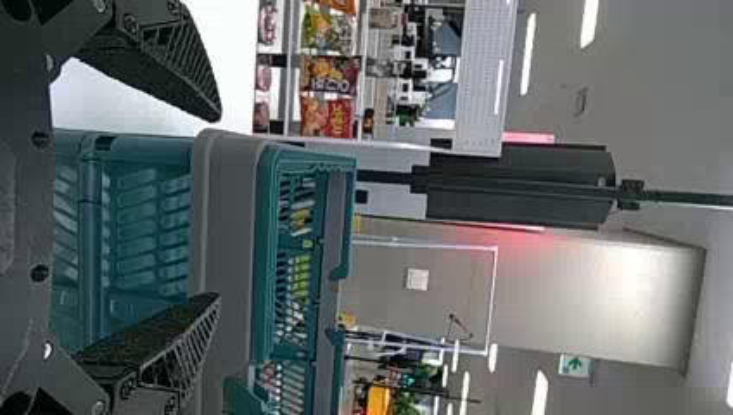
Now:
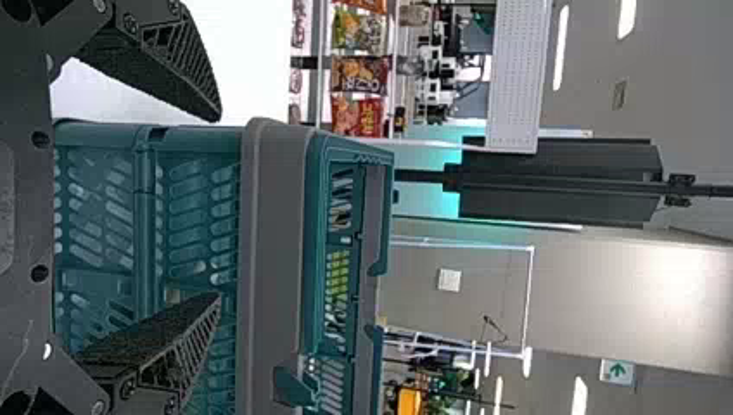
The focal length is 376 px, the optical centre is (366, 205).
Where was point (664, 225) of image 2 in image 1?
[618, 227]
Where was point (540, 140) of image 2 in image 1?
[504, 145]
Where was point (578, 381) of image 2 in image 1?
[539, 374]
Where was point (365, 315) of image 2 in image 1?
[326, 319]
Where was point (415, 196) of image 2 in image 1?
[384, 196]
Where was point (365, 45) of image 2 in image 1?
[336, 45]
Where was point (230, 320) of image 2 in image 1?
hidden
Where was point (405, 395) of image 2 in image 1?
[374, 392]
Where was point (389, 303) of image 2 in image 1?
[361, 302]
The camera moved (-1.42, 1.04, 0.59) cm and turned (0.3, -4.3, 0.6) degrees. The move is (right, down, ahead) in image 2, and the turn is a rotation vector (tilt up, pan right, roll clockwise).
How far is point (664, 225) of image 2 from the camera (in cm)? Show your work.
Match in image 1: (618, 227)
Lens distortion: small
With the camera's turn undone = (618, 227) rotated by (-0.3, 4.3, -0.6) degrees = (661, 227)
Parallax in x = 661 − 664 = -3 px, too small to triangulate
Estimated depth ≈ 255.8 cm
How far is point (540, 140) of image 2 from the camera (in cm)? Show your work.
Match in image 1: (504, 145)
Lens distortion: small
With the camera's turn undone = (504, 145) rotated by (-0.3, 4.3, -0.6) degrees = (536, 144)
Parallax in x = 536 − 540 = -4 px, too small to triangulate
Estimated depth ≈ 148.9 cm
